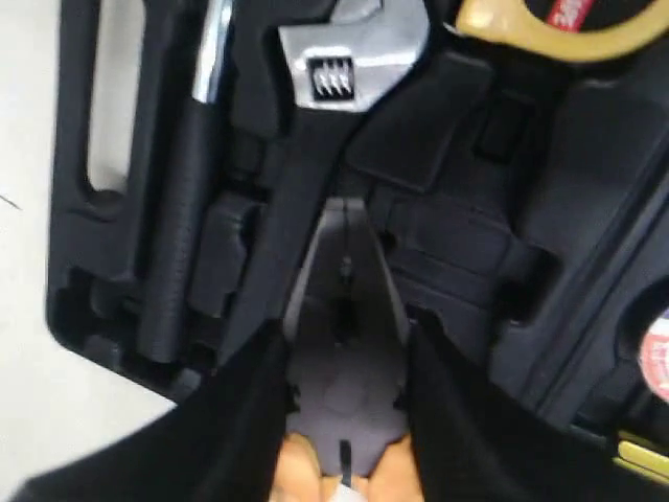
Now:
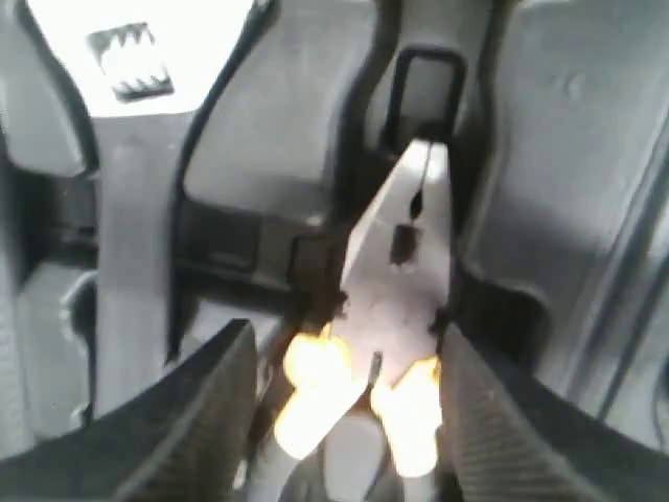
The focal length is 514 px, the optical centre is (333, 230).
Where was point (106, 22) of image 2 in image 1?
[324, 52]
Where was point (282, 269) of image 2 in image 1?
[381, 223]
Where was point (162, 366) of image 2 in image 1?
[296, 271]
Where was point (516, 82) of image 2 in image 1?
[565, 132]
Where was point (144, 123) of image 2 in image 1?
[328, 115]
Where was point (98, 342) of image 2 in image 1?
[257, 248]
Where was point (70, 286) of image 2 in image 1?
[244, 208]
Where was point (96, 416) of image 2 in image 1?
[239, 299]
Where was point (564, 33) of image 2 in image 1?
[597, 111]
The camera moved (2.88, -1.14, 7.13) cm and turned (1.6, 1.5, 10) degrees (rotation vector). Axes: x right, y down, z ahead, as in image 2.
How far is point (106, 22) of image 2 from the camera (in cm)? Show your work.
In image 1: (324, 52)
Lens distortion: small
With the camera's turn undone = (324, 52) rotated by (-1.6, -1.5, -10) degrees = (281, 73)
Parallax in x = 281 - 106 = 175 px
Pixels from centre = 281 - 333 = -52 px
Depth = (focal length * move right - pixels from centre * move ahead) / parallax = (514 * 2.88 - (-52) * 7.13) / 175 = (1480.32 - (-370.76)) / 175 = 1851.08 / 175 = 10.6 cm
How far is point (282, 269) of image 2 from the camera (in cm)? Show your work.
In image 1: (381, 223)
Lens distortion: small
With the camera's turn undone = (381, 223) rotated by (-1.6, -1.5, -10) degrees = (367, 230)
Parallax in x = 367 - 282 = 85 px
Pixels from centre = 367 - 333 = 34 px
Depth = (focal length * move right - pixels from centre * move ahead) / parallax = (514 * 2.88 - 34 * 7.13) / 85 = (1480.32 - 242.42) / 85 = 1237.9 / 85 = 14.6 cm
